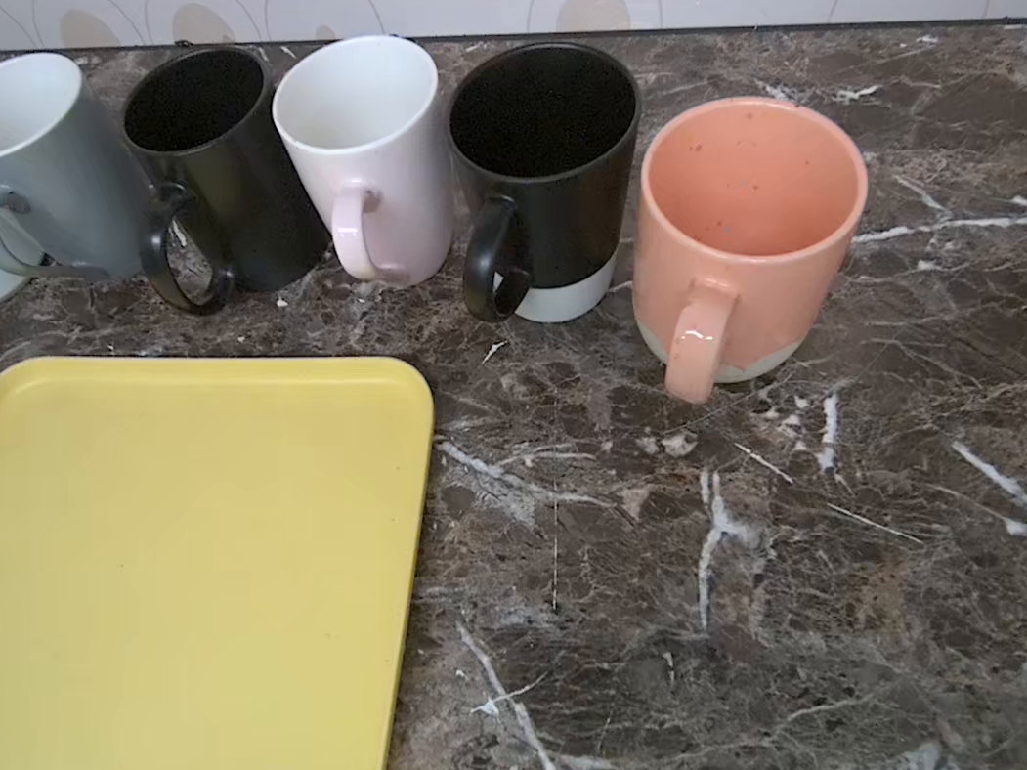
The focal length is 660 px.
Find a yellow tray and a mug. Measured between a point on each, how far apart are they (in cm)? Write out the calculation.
Yellow tray: at (125, 643), depth: about 30.5 cm
Mug: at (750, 207), depth: about 33.0 cm
Gap in the image plane: about 36.0 cm
Depth gap = 33.0 - 30.5 = 2.5 cm
Straight-line distance = sqrt(gap in the image plane^2 + depth gap^2) = sqrt(36.0^2 + 2.5^2) = 36.1 cm
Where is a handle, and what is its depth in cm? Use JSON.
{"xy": [496, 239], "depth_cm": 28.3}
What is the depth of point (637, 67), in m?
0.456
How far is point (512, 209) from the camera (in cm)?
28.5
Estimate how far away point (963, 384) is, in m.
0.317
